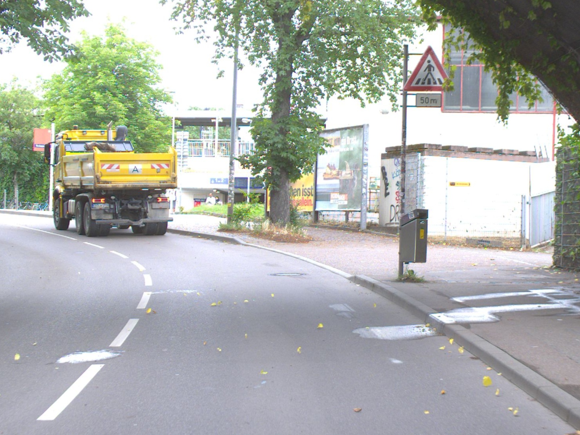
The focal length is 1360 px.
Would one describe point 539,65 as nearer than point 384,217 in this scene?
Yes

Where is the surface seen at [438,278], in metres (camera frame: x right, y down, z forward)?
(2.45, 1.01, 22.43)

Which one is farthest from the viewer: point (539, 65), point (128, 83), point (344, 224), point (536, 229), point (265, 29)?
point (128, 83)

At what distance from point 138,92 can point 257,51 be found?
117 ft

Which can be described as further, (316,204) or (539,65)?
(316,204)

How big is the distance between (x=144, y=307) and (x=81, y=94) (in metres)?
55.3

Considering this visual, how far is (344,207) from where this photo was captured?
4382 centimetres

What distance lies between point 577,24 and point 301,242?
19.6m

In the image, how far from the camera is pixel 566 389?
10.2 meters

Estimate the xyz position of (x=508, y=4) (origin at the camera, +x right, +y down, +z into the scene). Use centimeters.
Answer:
(302, -291, 1871)

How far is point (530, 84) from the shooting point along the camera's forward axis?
21.0 metres

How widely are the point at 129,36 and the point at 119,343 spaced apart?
60.5m

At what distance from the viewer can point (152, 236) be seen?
42.0 meters

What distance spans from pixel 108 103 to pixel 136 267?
46.9 metres

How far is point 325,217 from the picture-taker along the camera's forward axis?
45.6m

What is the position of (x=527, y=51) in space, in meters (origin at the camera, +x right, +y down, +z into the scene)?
(3.55, -2.46, 20.29)

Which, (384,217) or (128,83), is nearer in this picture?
(384,217)

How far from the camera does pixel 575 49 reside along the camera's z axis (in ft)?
60.2

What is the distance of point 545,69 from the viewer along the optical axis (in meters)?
20.2

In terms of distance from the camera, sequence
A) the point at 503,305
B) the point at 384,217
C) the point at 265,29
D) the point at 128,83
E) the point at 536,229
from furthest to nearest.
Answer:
the point at 128,83
the point at 384,217
the point at 265,29
the point at 536,229
the point at 503,305

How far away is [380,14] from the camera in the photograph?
3467 centimetres

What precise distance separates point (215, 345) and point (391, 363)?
7.14 ft

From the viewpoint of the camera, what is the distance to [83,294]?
21.2 meters
